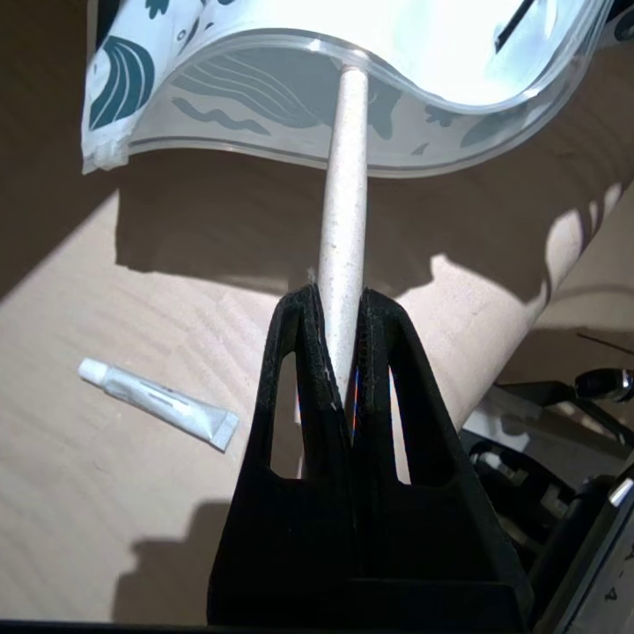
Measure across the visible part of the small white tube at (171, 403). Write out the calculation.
Actual span: about 7.4 cm
Endpoints: (84, 359), (233, 435)
Apparent span = sqrt((233 - 84)^2 + (435 - 359)^2) = 167 px
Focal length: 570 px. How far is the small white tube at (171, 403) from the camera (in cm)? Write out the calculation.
Distance = focal length * actual span / apparent span = 570 * 7.4 / 167 = 25.3 cm
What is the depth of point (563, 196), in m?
0.31
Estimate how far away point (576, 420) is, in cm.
81.5
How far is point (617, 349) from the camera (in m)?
1.08
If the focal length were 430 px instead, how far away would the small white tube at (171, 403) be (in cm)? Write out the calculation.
Distance = focal length * actual span / apparent span = 430 * 7.4 / 167 = 19.1 cm
